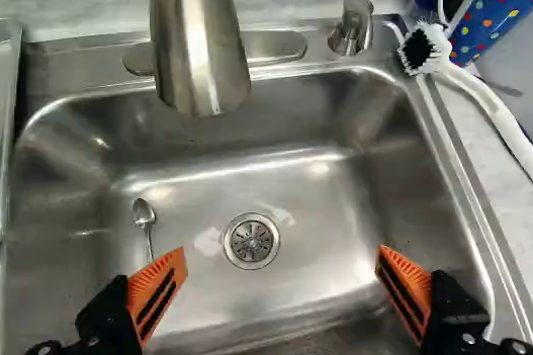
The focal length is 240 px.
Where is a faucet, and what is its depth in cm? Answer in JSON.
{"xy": [193, 46], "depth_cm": 12.0}
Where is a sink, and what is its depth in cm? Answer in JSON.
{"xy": [320, 202], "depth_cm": 52.0}
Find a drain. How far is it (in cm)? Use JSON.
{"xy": [250, 241], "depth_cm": 48.8}
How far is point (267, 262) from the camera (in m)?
0.477
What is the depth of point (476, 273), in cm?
30.4
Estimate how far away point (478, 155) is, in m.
0.348
